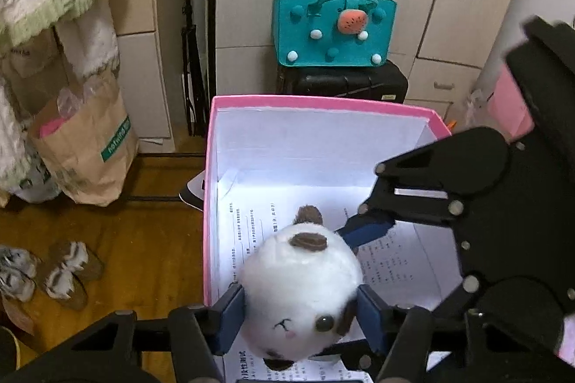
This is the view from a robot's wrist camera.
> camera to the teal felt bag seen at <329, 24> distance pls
68.2 centimetres
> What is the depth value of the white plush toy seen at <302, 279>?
14.7 centimetres
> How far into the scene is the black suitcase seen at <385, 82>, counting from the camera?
82.1 centimetres
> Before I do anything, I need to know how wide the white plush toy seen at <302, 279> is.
7.0 centimetres
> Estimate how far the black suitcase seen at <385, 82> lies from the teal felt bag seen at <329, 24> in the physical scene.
23.3 centimetres
